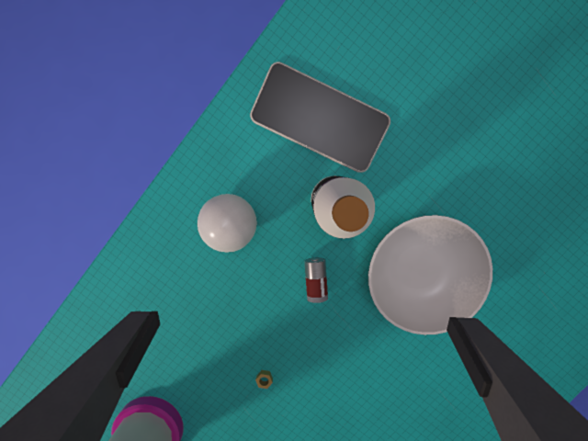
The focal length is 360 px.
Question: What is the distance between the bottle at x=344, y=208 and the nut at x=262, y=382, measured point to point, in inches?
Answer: 11.6

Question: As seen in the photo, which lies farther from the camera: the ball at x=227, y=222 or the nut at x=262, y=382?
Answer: nut

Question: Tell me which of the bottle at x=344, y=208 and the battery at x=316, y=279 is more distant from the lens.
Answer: battery

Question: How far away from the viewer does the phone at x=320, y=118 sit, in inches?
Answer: 16.5

